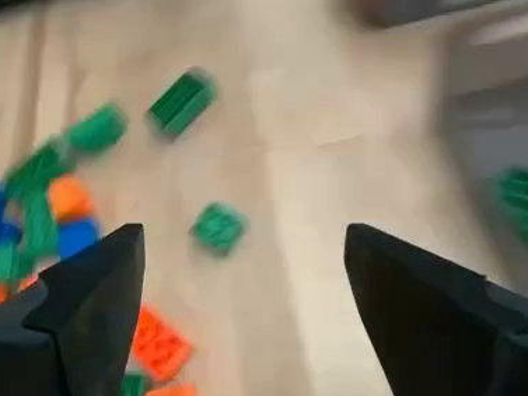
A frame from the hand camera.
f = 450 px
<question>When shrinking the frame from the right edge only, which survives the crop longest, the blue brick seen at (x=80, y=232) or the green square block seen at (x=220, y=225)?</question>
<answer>The blue brick.</answer>
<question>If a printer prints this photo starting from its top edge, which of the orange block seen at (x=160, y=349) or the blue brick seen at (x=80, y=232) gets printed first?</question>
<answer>The blue brick.</answer>
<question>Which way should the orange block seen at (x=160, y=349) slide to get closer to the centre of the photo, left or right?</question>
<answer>Right.</answer>
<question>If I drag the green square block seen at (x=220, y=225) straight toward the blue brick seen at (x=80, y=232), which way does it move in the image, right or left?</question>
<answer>Left.</answer>
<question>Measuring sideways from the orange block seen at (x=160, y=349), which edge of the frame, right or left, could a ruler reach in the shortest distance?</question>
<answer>Left.</answer>
